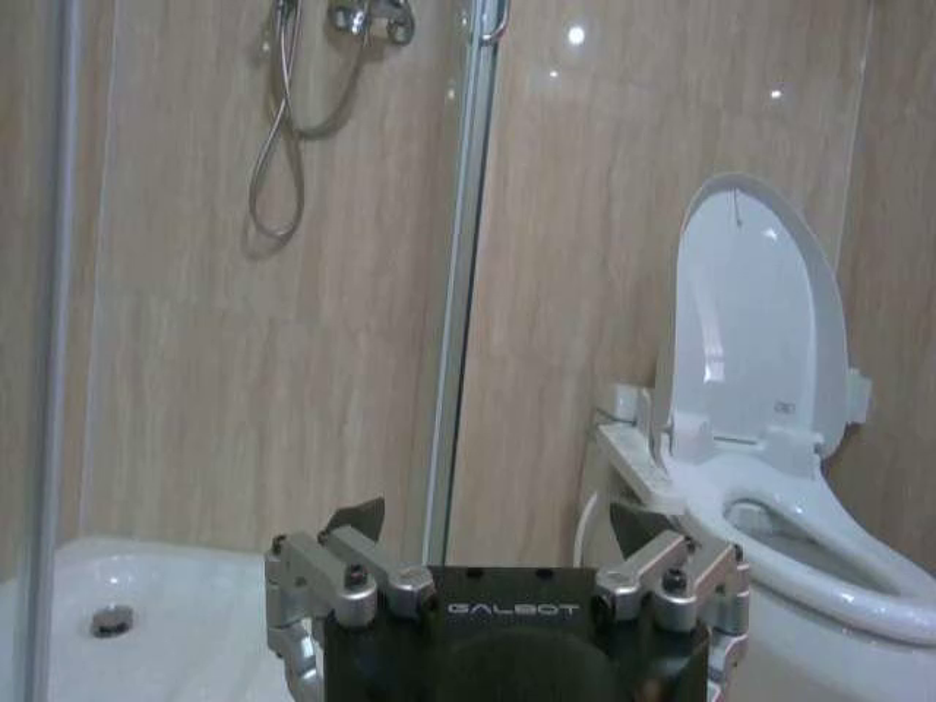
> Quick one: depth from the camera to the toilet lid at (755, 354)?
around 106.2 centimetres
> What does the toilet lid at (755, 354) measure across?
around 37.5 centimetres
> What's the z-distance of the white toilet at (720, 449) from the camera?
around 102.2 centimetres
